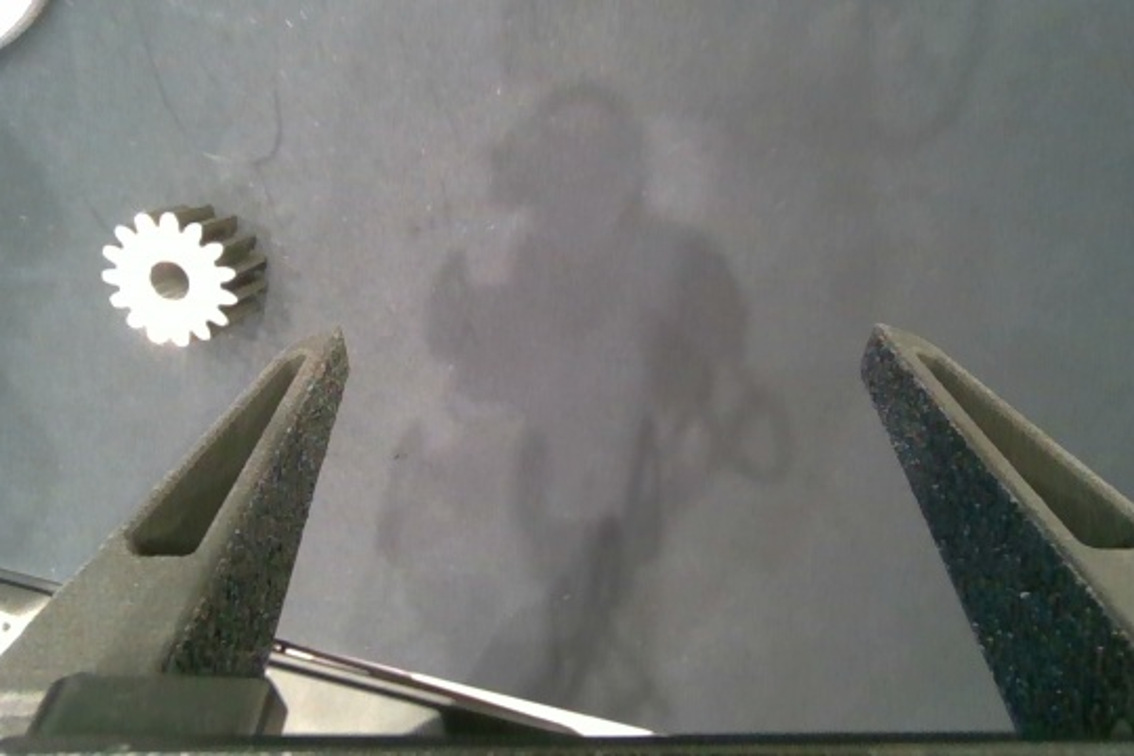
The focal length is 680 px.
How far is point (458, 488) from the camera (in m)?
0.316
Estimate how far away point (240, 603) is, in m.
0.081
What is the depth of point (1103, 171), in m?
0.260
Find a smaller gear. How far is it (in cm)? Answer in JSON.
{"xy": [185, 274], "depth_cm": 25.3}
